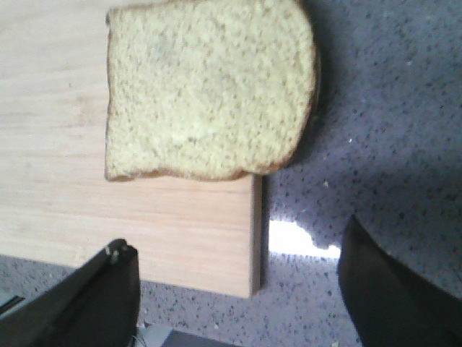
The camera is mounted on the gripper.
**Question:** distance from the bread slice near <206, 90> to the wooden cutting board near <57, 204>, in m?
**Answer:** 0.163m.

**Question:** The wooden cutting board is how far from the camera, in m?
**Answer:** 0.288m.

